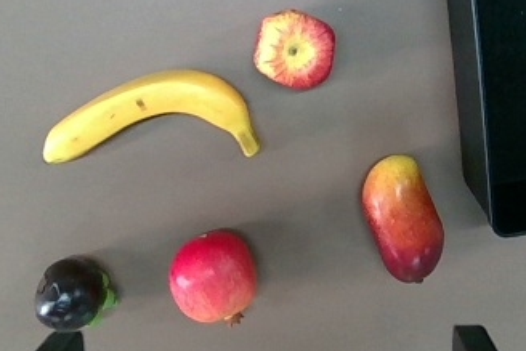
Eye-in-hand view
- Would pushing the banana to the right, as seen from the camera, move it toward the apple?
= yes
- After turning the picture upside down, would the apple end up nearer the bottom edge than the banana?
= yes
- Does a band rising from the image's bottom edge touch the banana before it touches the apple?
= yes
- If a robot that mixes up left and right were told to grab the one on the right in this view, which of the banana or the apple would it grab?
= the banana
